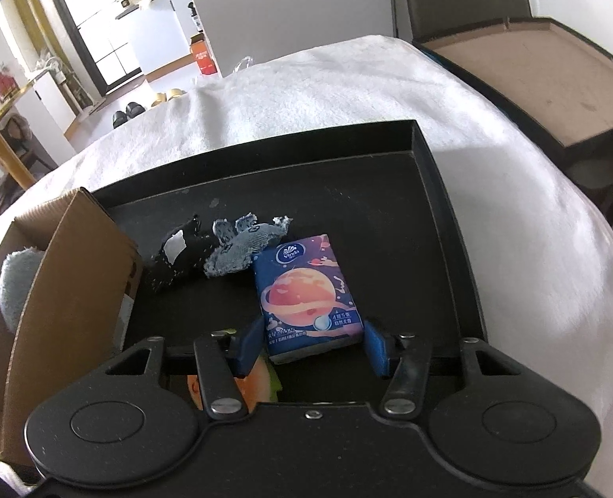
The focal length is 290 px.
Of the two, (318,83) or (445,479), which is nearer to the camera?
(445,479)

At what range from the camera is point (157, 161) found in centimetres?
34.3

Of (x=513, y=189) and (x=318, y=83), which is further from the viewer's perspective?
(x=318, y=83)

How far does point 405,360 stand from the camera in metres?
0.08

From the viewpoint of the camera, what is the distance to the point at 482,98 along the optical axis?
0.25 m

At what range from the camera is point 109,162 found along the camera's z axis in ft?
1.29

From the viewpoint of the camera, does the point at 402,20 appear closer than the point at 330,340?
No

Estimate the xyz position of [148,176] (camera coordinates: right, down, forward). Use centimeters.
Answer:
(-16.5, -7.6, 26.8)

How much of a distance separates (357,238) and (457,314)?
85 millimetres

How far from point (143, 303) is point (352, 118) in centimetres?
26.7

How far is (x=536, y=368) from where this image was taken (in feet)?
0.39

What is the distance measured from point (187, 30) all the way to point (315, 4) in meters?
1.39

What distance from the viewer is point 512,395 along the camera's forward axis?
50 mm

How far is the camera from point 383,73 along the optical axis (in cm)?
33.1

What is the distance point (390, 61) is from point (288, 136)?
24.5 centimetres

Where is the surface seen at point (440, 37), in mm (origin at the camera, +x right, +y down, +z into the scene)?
(236, -380, 384)

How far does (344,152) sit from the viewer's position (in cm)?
24.5
